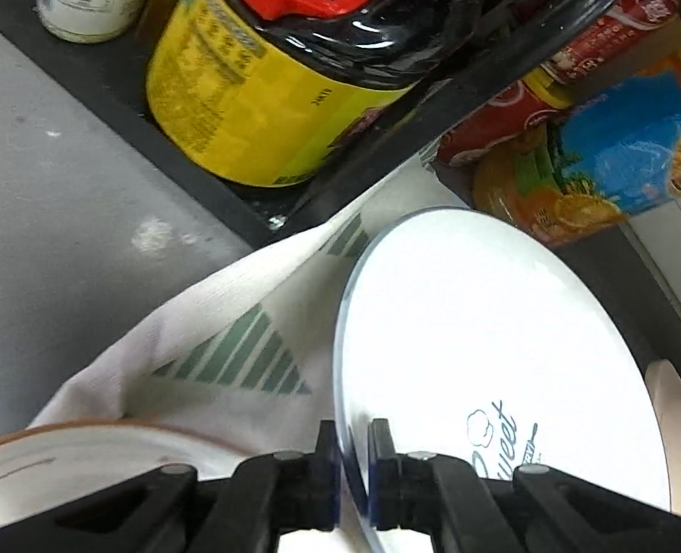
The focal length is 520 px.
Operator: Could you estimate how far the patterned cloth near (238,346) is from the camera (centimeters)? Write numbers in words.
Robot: twenty-one centimetres
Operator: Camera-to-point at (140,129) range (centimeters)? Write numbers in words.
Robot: twenty centimetres
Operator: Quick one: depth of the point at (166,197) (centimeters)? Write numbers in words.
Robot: twenty-two centimetres
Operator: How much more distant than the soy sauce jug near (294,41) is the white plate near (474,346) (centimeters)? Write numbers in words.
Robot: six centimetres
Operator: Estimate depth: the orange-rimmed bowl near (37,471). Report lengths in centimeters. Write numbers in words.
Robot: fourteen centimetres
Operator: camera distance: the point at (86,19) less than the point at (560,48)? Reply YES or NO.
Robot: NO
